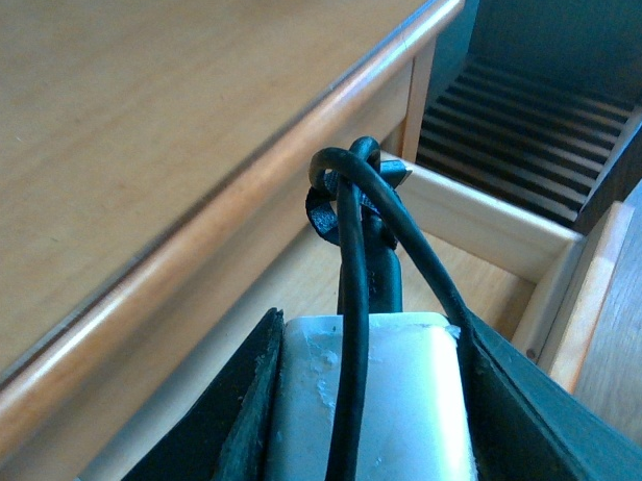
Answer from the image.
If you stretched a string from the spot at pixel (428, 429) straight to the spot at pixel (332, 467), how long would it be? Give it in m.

0.018

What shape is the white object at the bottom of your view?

It is boxy with rounded corners.

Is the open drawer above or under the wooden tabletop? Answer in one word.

Under

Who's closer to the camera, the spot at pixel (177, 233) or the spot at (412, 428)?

spot at (412, 428)

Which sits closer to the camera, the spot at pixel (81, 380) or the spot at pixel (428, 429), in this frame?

spot at pixel (428, 429)

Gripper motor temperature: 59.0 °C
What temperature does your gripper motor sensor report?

My gripper motor temperature is 59.0 °C.

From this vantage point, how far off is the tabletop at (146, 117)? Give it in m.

0.267

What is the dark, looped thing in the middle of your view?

A black cable

